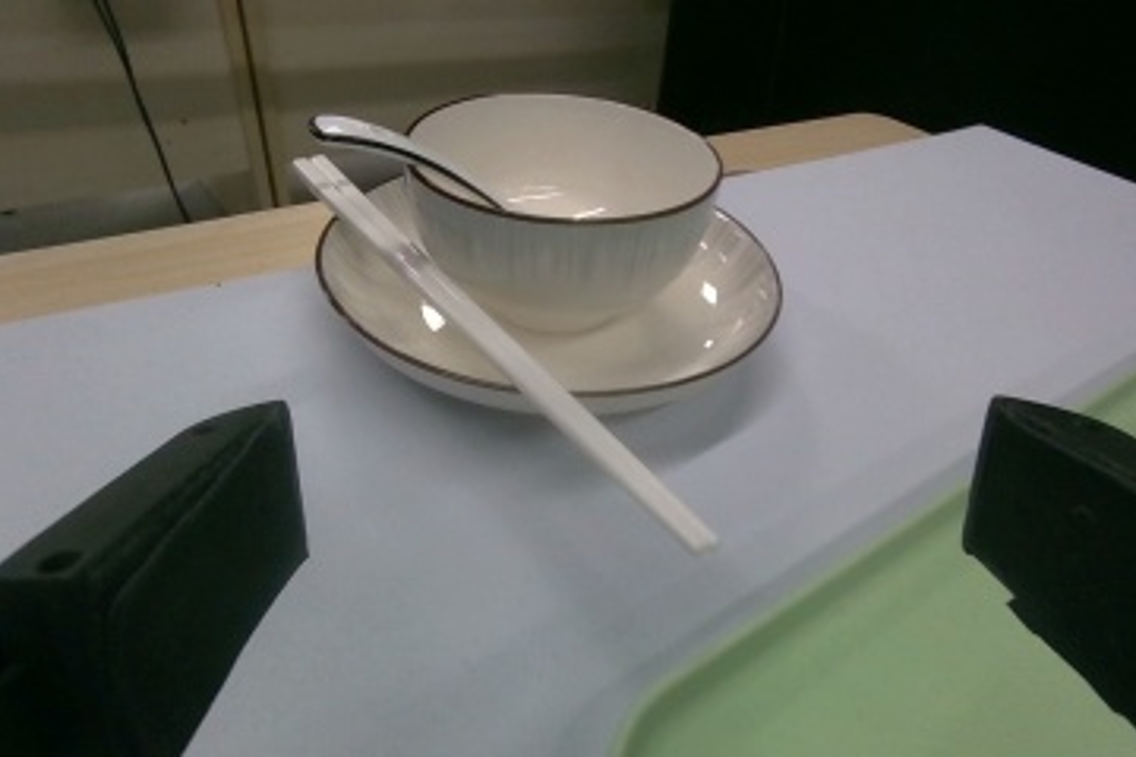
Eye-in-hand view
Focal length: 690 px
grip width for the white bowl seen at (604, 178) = 99 mm
